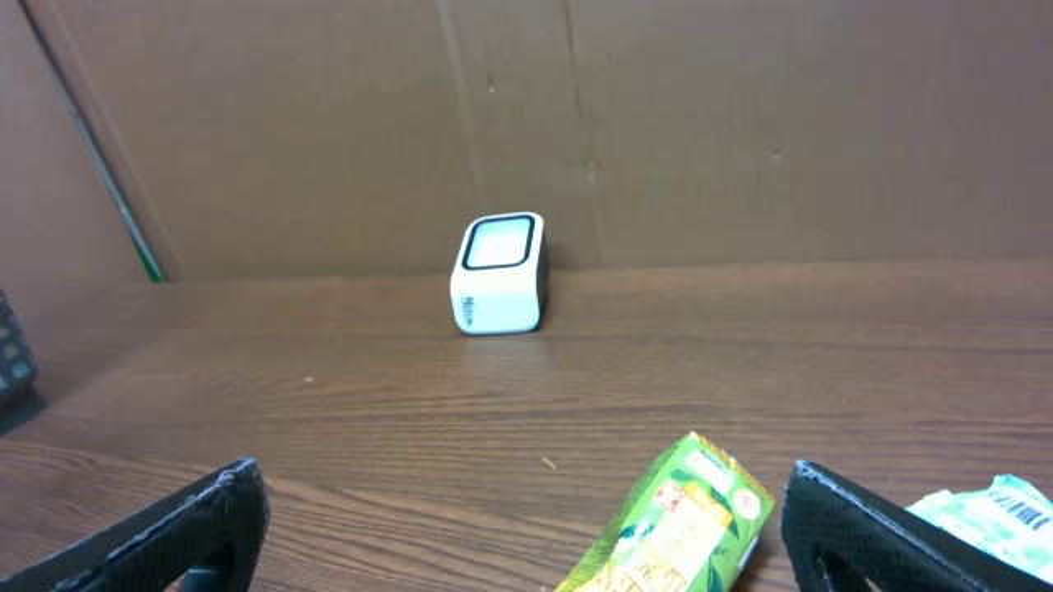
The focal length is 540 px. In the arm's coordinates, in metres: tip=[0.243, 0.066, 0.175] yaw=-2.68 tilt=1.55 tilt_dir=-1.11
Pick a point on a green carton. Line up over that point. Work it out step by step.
Green carton: pixel (683, 527)
Spot straight below the gripper: below the image
Offset right in the image ≈ 0.051 m
Offset up in the image ≈ 0.107 m
Image right, in the arm's axes = (cos(yaw), sin(yaw)) = (cos(-2.68), sin(-2.68)) = (-0.895, -0.445)
Image up, in the arm's axes = (-sin(yaw), cos(yaw)) = (0.445, -0.895)
Move = offset right × image right + offset up × image up = 0.051 × (-0.895, -0.445) + 0.107 × (0.445, -0.895) = (0.002, -0.118) m
Target = tip + move = (0.243, 0.066) + (0.002, -0.118) = (0.245, -0.052) m
Distance to move = √(0.002² + (-0.118)²) = 0.118 m
Lined up before moving (within 0.02 m)? 0.118 ≥ 0.02, so no
